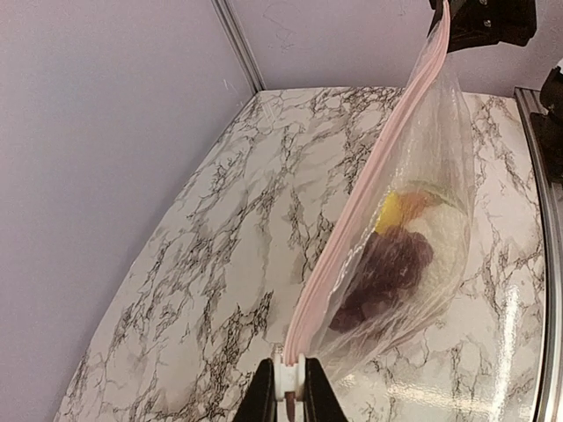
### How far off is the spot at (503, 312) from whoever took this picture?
about 11.5 inches

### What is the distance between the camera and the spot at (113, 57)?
about 17.9 inches

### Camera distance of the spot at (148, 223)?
about 23.5 inches

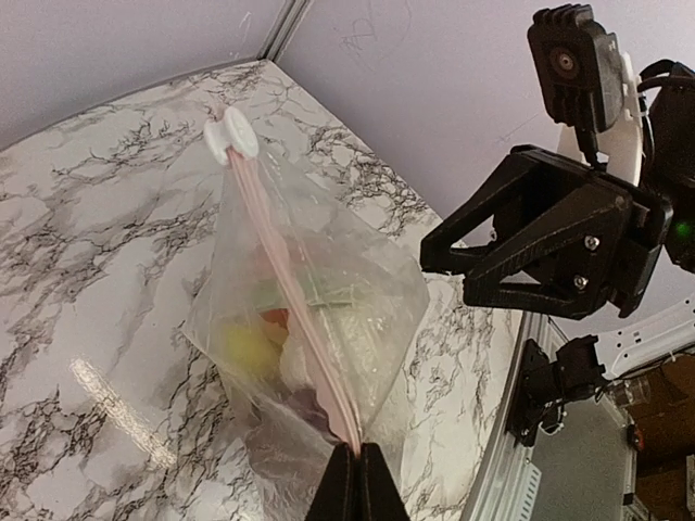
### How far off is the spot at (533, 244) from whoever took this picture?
about 5.1 inches

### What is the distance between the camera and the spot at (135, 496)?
about 8.8 inches

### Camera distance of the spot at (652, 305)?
about 21.4 inches

